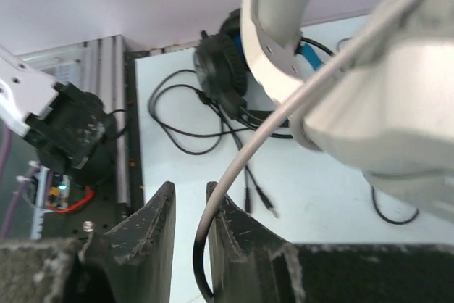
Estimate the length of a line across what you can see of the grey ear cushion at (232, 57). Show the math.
Real size ≈ 8.8 cm
Endpoints: (223, 33), (245, 92)
Size in the image = √((245 − 223)² + (92 − 33)²) = 63 px
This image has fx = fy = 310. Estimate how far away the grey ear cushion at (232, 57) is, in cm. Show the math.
Distance = focal length × real size ÷ size in the image = 310 × 8.8 ÷ 63 = 43.3 cm
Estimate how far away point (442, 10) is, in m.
0.070
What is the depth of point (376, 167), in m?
0.092
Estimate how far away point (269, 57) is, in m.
0.137
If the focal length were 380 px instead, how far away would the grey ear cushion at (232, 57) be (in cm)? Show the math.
Distance = focal length × real size ÷ size in the image = 380 × 8.8 ÷ 63 = 53.1 cm
